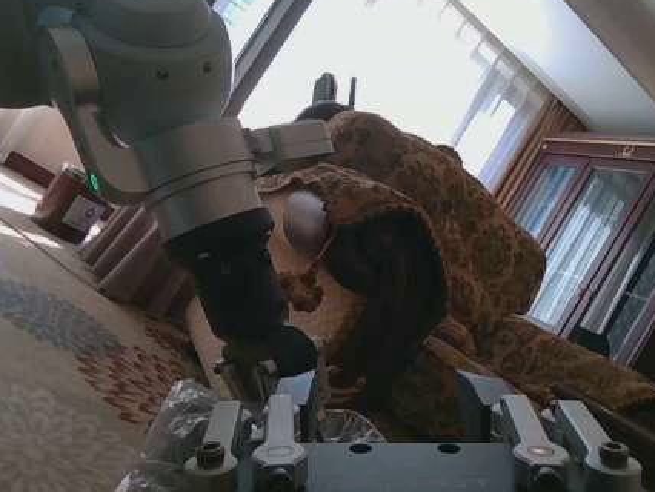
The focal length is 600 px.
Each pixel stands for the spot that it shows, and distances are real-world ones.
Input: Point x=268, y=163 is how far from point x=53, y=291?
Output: 146.4 cm
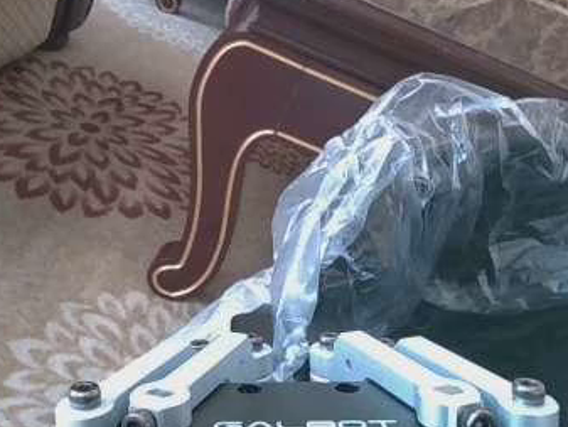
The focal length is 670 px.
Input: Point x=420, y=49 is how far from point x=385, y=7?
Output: 6.1 cm
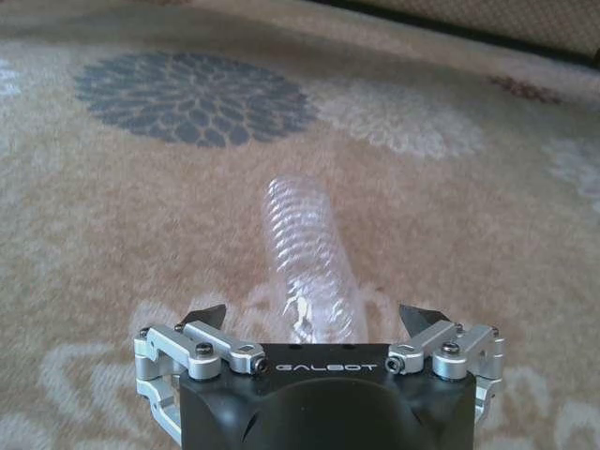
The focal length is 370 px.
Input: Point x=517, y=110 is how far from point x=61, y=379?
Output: 93.8 cm
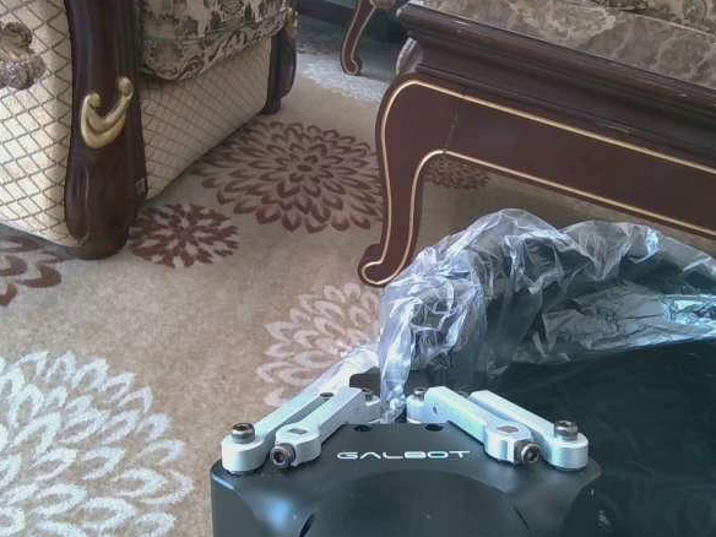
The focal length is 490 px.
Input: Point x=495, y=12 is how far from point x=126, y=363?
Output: 77.3 cm
